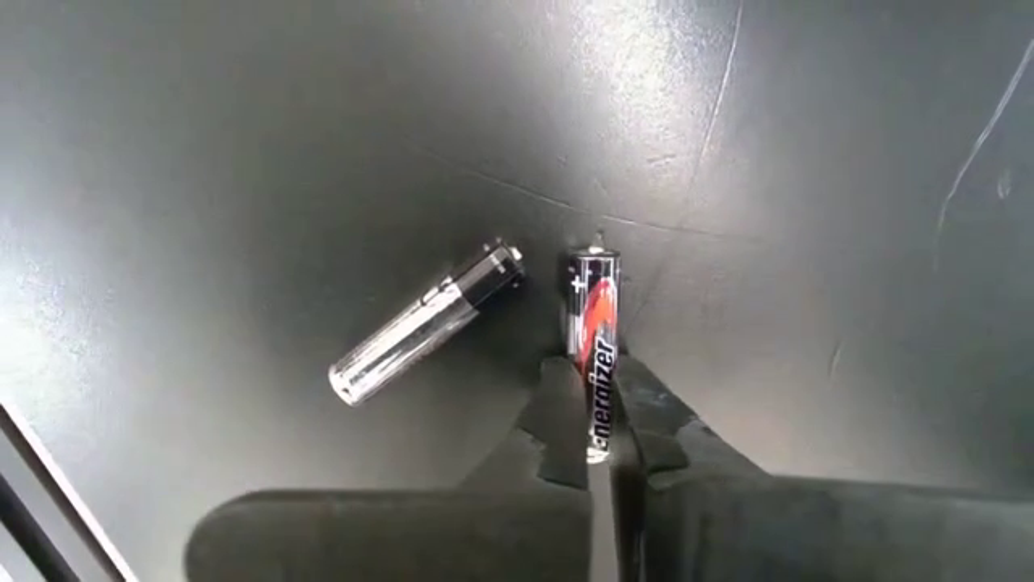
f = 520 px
Operator: Tell me the distance from the viewpoint to the silvery battery at <424, 324>. [inches] Reply in plain English.
Robot: Approximately 4.2 inches.
Operator: Tell me the width of the silvery battery at <424, 324> in the real world. [inches] Reply in plain English.
Robot: 0.4 inches
Operator: What is the maximum extent of the silvery battery at <424, 324>? [inches] Reply in plain English.
Robot: My estimate is 1.9 inches.
